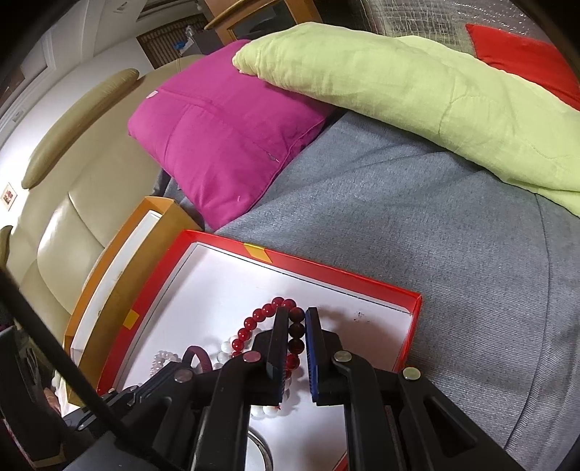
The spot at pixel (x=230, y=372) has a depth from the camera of 6.6 cm.
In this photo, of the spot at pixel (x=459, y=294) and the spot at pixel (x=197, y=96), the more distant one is the spot at pixel (x=197, y=96).
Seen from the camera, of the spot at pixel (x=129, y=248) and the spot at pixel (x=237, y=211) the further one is the spot at pixel (x=129, y=248).
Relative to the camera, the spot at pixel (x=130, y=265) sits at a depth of 21.9 cm.
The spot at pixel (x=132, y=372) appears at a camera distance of 18.9 cm.
